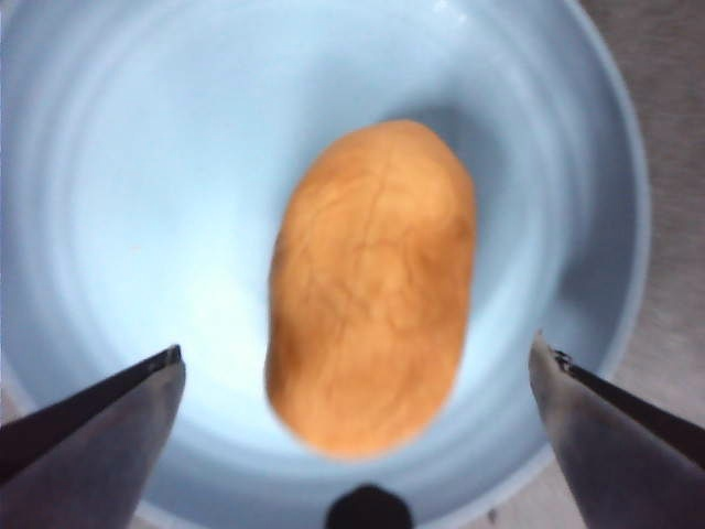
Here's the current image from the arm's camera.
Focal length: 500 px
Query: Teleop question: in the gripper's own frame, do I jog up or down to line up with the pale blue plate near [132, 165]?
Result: up
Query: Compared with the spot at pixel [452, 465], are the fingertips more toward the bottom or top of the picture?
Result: top
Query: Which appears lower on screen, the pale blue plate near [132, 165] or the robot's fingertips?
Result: the robot's fingertips
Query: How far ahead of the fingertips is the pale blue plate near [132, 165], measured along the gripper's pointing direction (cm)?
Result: about 5.9cm
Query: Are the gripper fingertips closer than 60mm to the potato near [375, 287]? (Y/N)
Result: Y
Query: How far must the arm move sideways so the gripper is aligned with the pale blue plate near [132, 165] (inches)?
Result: 3.0in to the left
